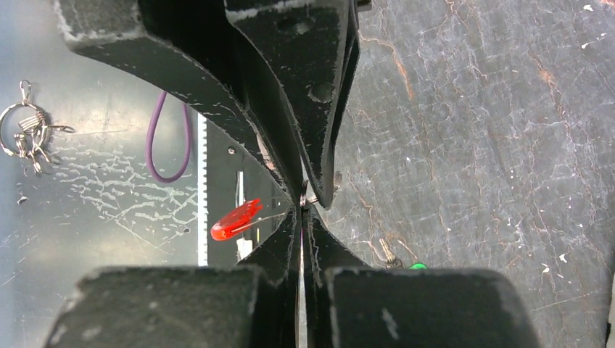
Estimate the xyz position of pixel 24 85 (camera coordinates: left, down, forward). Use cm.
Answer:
(43.5, -13.8, 48.0)

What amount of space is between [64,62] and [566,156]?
2.350 feet

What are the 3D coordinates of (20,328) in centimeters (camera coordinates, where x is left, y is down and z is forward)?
(43.9, 23.7, 48.1)

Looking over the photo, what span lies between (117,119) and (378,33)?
39.5 cm

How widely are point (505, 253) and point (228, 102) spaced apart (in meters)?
0.431

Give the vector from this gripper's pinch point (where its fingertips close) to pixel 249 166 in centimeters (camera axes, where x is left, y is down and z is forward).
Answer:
(7.7, -2.9, 28.7)

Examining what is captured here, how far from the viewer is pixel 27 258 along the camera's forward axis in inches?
18.87

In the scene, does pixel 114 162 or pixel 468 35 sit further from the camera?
pixel 114 162

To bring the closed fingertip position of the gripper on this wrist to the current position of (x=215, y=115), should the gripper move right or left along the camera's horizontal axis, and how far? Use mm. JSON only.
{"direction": "left", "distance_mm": 28}

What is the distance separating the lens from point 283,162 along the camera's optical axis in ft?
0.415

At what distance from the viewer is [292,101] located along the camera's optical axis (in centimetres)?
9.4

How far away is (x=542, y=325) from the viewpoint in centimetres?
39.3

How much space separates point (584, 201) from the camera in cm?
38.7

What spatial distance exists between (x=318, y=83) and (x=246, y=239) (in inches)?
15.02

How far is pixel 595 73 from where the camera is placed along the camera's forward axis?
15.22 inches

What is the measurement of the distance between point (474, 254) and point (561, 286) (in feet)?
0.361

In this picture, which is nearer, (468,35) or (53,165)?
(468,35)

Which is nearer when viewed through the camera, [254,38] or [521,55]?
[254,38]

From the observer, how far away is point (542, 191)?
15.48 inches

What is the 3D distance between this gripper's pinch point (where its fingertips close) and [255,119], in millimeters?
59

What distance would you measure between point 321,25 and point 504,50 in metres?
0.443

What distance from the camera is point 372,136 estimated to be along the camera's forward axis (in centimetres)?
42.0

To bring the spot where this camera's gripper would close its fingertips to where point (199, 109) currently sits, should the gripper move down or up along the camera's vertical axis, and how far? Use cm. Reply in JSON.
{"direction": "up", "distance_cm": 3.8}

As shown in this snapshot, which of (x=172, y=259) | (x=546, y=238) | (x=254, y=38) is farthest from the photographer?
(x=172, y=259)

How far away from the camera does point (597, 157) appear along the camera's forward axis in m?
0.386

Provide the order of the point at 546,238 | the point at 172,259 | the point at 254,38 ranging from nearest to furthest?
the point at 254,38 → the point at 546,238 → the point at 172,259

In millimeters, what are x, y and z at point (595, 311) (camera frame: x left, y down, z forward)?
(-357, 169, 386)
